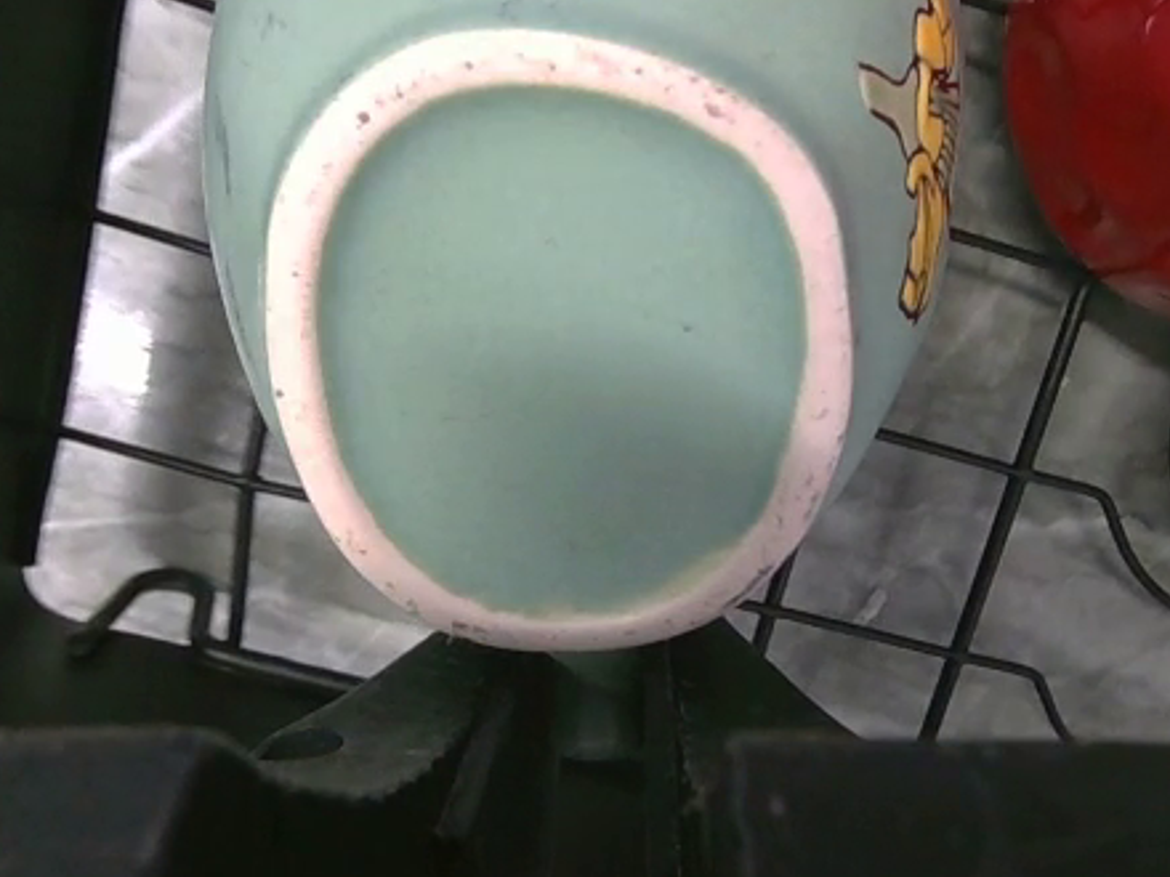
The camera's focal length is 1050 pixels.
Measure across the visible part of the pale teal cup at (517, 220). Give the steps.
Actual span: about 6.0 cm
Endpoints: (211, 220), (947, 220)
Span in pixels = 947 - 211 = 736 px
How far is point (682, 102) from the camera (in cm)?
6.5
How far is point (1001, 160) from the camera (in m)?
0.193
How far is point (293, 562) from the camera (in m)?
0.198
